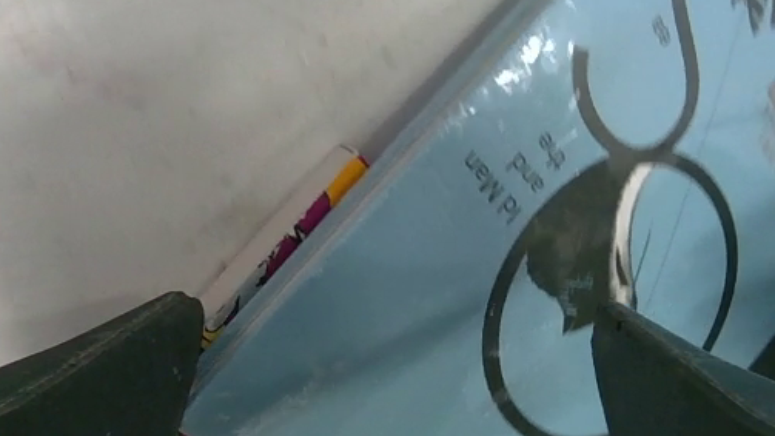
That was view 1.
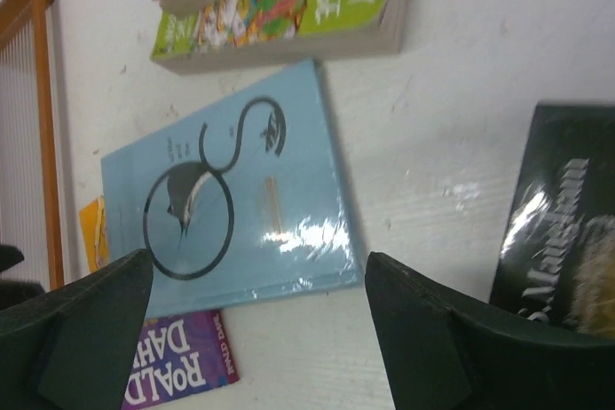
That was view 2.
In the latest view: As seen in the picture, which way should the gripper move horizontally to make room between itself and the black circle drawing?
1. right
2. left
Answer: 1
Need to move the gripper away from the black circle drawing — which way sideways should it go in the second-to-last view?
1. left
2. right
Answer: 1
